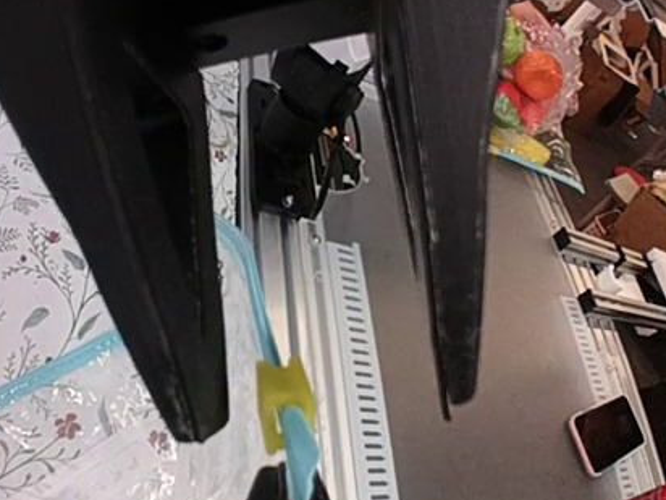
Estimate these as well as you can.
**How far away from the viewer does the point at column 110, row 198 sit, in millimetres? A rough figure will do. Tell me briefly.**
Estimated at 63 mm.

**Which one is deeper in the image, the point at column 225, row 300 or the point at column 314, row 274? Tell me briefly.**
The point at column 314, row 274 is further.

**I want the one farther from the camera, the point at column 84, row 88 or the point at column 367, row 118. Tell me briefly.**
It would be the point at column 367, row 118.

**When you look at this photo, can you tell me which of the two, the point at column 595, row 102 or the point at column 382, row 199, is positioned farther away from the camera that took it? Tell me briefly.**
The more distant is the point at column 595, row 102.

